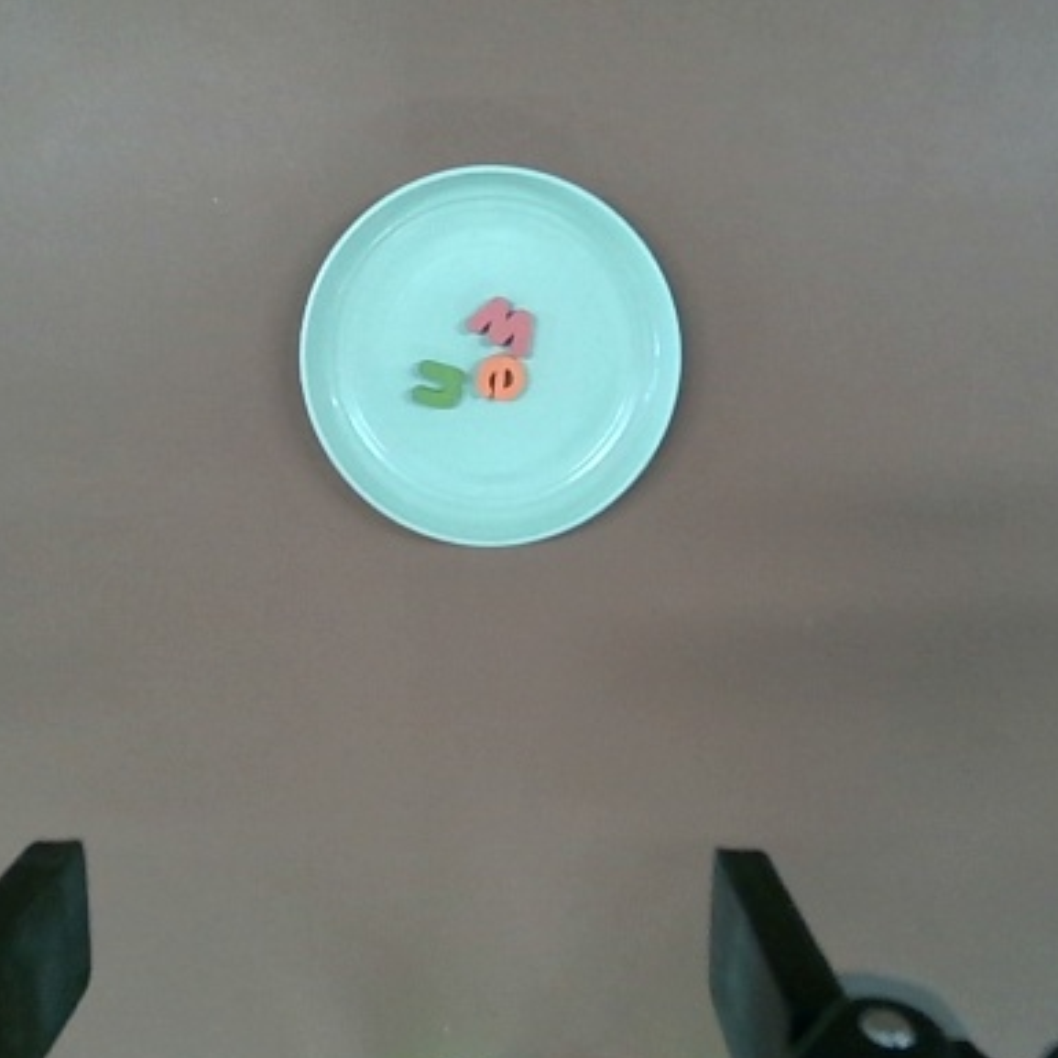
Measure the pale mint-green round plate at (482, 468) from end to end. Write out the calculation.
Actual span ~ 19.9 cm
Opposite edges: (356, 491), (624, 223)
Span in the image = sqrt((624 - 356)**2 + (491 - 223)**2) = 379 px
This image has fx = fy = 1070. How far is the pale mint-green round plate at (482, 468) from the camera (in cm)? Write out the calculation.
Depth = focal length * actual span / span in the image = 1070 * 19.9 / 379 = 56.2 cm
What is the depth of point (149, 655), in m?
0.622
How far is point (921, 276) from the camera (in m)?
0.567
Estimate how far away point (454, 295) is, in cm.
56.8
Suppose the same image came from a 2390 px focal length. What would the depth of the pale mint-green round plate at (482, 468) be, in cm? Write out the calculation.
Depth = focal length * actual span / span in the image = 2390 * 19.9 / 379 = 125.5 cm
